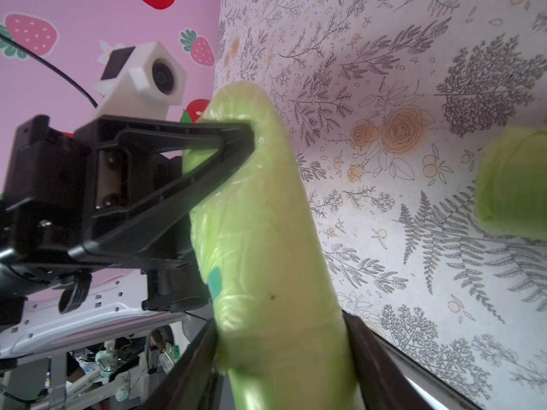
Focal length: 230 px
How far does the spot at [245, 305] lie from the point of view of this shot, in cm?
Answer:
8.0 cm
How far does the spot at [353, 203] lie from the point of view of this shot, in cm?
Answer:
24.5 cm
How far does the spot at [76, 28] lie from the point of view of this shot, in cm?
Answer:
47.8 cm
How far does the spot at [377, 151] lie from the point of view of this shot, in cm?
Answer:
22.3 cm
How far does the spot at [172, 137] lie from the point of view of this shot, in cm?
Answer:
10.6 cm
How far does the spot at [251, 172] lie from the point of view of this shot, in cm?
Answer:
9.7 cm
